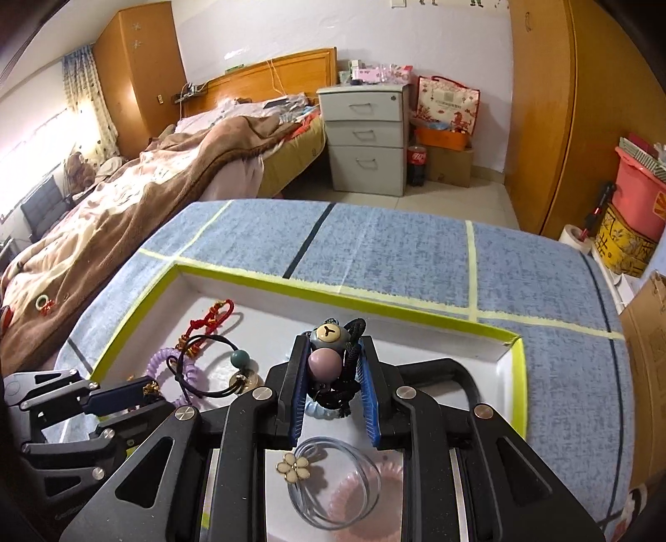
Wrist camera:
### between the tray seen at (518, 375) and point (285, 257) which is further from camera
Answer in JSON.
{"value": "point (285, 257)"}

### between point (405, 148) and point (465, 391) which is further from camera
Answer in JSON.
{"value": "point (405, 148)"}

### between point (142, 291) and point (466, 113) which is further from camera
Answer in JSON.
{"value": "point (466, 113)"}

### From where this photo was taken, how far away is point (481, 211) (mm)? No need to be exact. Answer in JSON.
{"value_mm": 1103}

